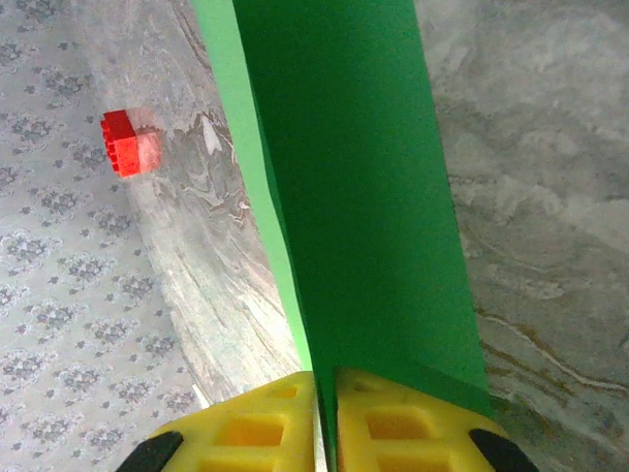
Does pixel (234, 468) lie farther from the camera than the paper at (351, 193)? No
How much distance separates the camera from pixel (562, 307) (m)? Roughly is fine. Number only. 0.06
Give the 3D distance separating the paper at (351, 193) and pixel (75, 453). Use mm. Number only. 785
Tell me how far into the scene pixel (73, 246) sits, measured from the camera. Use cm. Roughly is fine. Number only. 64
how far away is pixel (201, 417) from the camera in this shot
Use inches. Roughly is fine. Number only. 3
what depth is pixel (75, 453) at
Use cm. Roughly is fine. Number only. 66
